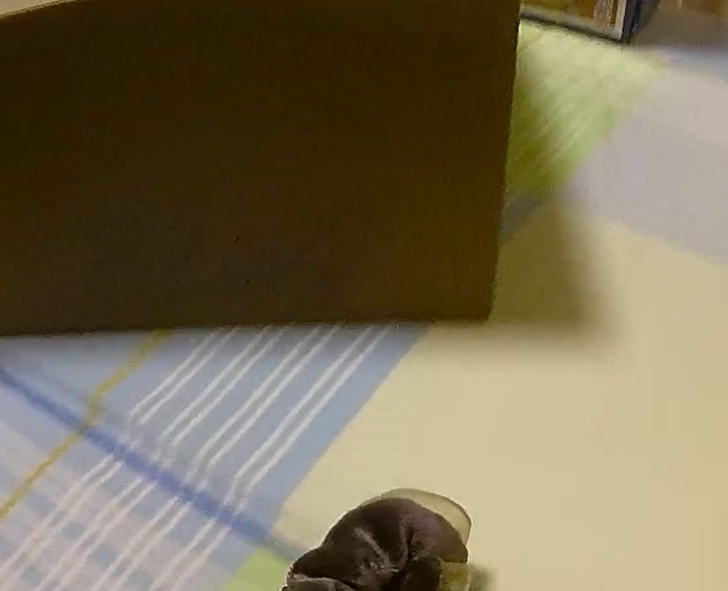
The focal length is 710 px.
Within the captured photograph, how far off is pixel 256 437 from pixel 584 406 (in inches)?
3.79

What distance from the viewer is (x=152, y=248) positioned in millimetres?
211

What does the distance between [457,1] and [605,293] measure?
0.401ft

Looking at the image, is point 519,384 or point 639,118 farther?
point 639,118

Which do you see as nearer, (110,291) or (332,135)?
(332,135)

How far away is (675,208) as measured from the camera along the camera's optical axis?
0.891ft

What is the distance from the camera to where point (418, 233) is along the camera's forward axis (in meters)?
0.204

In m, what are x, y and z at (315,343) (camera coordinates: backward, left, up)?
(-0.227, 0.015, -0.015)

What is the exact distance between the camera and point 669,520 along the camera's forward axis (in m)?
0.174

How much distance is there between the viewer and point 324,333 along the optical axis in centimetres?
23.0

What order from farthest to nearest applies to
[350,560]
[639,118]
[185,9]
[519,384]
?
[639,118] > [519,384] > [185,9] > [350,560]

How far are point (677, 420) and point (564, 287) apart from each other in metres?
0.063

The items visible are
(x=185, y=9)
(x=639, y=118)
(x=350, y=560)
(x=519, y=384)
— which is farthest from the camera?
(x=639, y=118)

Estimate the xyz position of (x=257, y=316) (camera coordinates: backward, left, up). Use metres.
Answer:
(-0.230, 0.034, -0.006)

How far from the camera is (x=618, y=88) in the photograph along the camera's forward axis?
34.7cm

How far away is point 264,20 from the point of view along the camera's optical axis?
0.159m

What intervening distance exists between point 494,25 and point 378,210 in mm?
63

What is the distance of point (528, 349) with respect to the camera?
22.0 cm

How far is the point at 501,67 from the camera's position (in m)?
0.165

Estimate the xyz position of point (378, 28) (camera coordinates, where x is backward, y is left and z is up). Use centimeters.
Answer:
(-15.9, -0.3, 6.3)

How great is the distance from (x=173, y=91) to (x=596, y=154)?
0.194 metres

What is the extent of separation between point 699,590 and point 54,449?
0.191 metres
